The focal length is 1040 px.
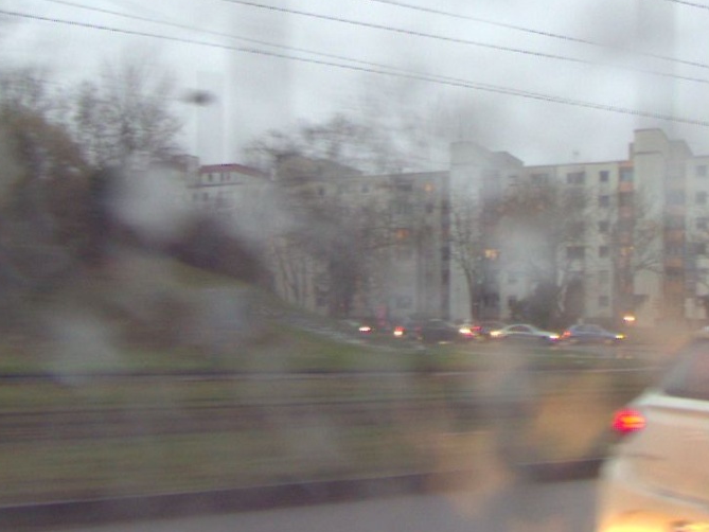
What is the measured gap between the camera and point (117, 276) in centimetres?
4089

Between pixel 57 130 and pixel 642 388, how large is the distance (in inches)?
1907

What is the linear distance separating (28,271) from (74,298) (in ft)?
6.77

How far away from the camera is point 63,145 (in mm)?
47845

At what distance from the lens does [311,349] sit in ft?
127

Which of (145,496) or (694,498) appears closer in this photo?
(694,498)

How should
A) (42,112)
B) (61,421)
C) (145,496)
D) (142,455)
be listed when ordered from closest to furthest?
(145,496) → (142,455) → (61,421) → (42,112)

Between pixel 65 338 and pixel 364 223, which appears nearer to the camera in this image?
pixel 65 338

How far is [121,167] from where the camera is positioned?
4446 cm

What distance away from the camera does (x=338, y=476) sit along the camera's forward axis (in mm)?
8249

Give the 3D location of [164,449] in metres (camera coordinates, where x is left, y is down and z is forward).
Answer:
(1.73, 1.60, 9.36)

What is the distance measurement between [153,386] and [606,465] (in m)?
15.1

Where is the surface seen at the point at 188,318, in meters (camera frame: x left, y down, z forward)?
(6.22, 1.89, 38.38)

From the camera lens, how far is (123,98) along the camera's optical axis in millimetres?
45792

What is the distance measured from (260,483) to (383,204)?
5111cm

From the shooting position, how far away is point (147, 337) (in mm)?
35356

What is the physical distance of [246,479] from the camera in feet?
26.2

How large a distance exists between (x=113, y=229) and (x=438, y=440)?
120 ft

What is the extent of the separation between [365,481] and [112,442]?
272cm

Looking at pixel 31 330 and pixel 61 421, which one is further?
pixel 31 330

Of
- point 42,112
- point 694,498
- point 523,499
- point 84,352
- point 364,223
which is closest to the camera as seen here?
point 694,498

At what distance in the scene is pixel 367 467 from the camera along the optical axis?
8706 millimetres

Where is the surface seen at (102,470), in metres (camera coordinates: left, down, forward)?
(2.00, 1.54, 8.07)
